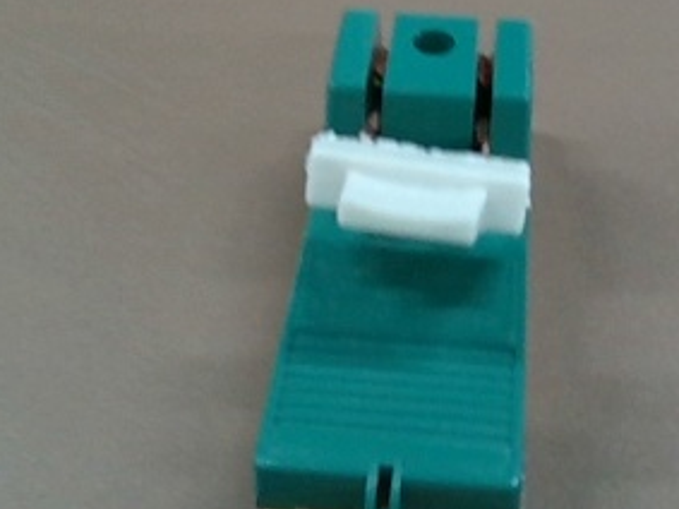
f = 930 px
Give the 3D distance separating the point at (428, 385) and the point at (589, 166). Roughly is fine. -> 101 mm
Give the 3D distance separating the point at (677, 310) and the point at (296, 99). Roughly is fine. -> 116 mm
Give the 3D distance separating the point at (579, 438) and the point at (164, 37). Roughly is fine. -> 169 mm
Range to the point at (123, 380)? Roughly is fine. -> 196 mm
